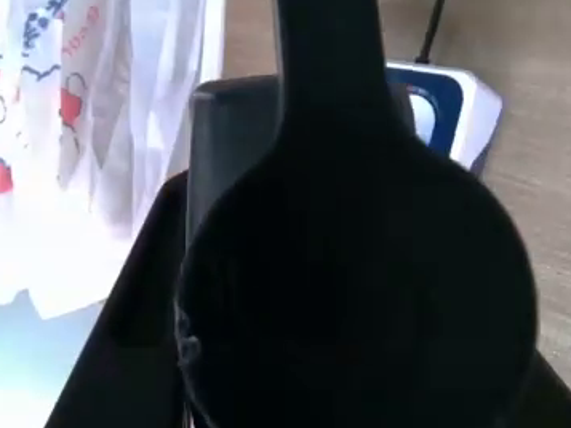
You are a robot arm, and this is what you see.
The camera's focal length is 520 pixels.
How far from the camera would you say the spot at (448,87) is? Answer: Roughly 0.258 m
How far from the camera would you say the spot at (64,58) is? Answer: Roughly 0.420 m
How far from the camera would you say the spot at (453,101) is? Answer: Roughly 0.257 m
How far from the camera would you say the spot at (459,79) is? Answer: Roughly 0.256 m
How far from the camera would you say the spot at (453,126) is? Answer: Roughly 0.257 m
